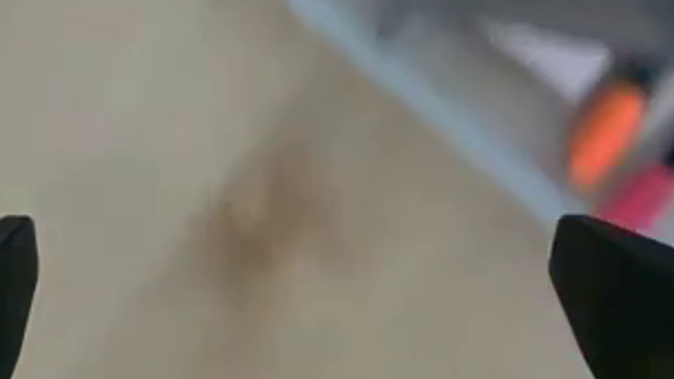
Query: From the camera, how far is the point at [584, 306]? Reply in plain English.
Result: About 103 mm from the camera.
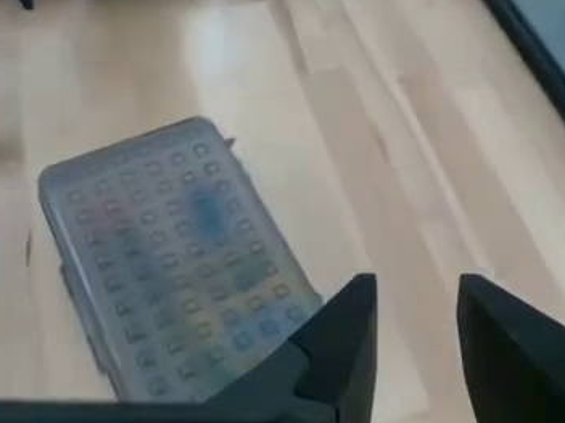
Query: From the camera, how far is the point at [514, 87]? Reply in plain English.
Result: About 506 mm from the camera.
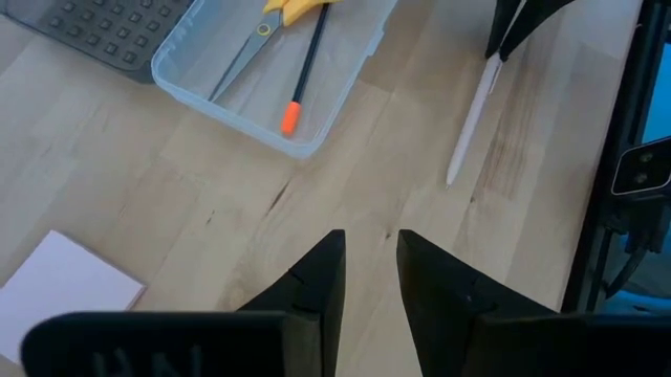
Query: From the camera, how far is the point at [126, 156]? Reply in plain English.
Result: About 263 mm from the camera.
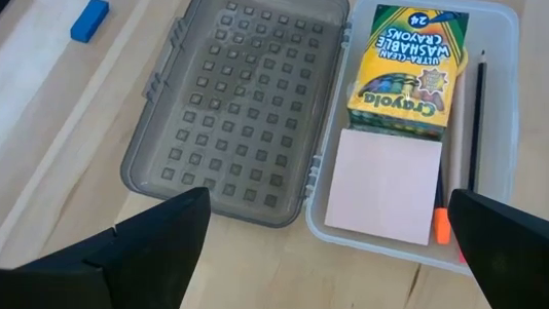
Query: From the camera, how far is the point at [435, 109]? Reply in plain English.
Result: About 230 mm from the camera.
